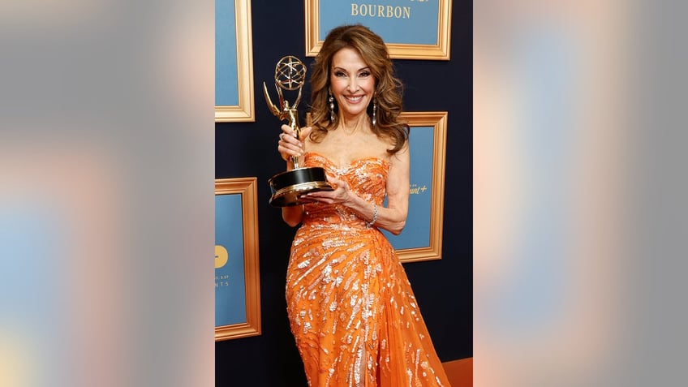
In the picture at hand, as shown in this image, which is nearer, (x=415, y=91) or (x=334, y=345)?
(x=334, y=345)

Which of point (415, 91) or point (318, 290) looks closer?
point (318, 290)

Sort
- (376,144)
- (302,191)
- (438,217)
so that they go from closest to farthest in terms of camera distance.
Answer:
1. (302,191)
2. (376,144)
3. (438,217)

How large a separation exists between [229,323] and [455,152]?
1.63 metres

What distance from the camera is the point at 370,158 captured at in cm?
249

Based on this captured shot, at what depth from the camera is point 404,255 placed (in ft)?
12.1

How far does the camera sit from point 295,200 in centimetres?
222

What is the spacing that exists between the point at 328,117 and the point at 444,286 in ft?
5.48

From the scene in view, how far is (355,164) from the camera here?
96.9 inches

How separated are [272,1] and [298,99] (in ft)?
3.49

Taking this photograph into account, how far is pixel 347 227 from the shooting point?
248cm

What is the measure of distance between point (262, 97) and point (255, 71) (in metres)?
0.13

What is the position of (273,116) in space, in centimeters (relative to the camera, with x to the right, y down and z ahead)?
(-34, -38, 316)

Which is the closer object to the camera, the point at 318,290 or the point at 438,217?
the point at 318,290

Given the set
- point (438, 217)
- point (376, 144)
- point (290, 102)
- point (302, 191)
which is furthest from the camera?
point (438, 217)

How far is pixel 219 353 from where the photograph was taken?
3.19 m

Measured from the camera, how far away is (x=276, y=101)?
124 inches

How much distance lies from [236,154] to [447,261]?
1495mm

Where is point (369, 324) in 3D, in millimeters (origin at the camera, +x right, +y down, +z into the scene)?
(96, 493, 2422)

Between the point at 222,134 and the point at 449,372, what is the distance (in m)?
2.01

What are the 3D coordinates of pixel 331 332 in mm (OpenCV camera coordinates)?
(-47, 523, 2432)

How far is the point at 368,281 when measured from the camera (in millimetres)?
2432

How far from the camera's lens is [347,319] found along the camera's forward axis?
7.91ft
